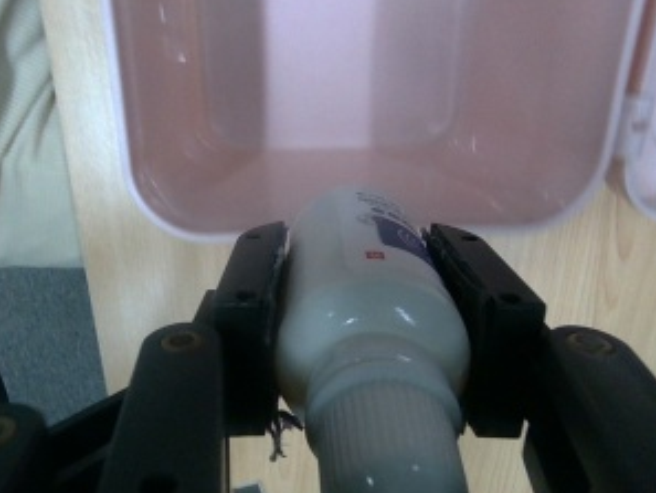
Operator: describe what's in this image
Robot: A black two-finger gripper holds a white bottle with a ribbed cap in front of an open pink plastic container on a light wood table.
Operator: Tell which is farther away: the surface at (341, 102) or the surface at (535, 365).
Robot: The surface at (341, 102)
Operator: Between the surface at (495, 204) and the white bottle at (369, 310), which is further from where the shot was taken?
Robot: The surface at (495, 204)
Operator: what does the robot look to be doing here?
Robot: putting a bottle into a container
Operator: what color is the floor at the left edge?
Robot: blue-grey
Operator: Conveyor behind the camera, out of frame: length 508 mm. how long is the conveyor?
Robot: The conveyor is 508 mm long.
